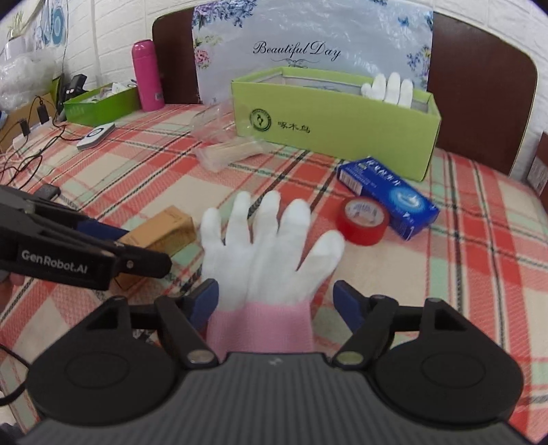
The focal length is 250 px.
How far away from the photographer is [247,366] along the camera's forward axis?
0.053 meters

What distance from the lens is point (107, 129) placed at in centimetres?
42.1

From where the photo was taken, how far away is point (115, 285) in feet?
0.555

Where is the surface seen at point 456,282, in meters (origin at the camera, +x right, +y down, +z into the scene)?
(0.157, 0.053, 0.174)

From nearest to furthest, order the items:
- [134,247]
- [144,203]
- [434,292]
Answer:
[134,247], [434,292], [144,203]

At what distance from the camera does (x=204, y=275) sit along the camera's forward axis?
18.0 cm

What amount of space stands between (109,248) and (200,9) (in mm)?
565

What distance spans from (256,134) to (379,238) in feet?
0.773

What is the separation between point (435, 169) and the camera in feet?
0.999

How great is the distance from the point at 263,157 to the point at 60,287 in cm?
27.9

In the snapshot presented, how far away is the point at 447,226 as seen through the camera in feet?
0.740

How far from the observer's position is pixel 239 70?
461 millimetres

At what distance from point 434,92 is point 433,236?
27.8 cm

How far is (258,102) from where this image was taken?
320 mm

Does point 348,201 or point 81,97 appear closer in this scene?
point 348,201

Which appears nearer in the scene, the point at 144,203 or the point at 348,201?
the point at 348,201

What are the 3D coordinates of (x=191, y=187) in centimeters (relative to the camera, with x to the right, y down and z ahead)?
(-9.4, -3.9, 27.7)
